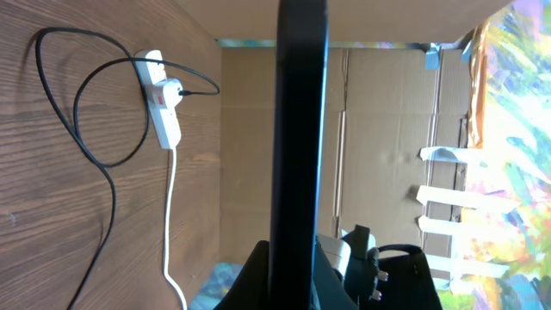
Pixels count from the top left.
In the real scene, the phone located at x=300, y=129 and the socket located at x=162, y=102 are separated by 54.0 centimeters, point to point.
Of pixel x=170, y=52 and pixel x=133, y=200, the one nearer the lens is pixel x=133, y=200.
As the crow flies, pixel x=14, y=195 to pixel x=95, y=288 is 20.8 centimeters.
Pixel x=95, y=288 sits 43.8 centimeters from the camera.
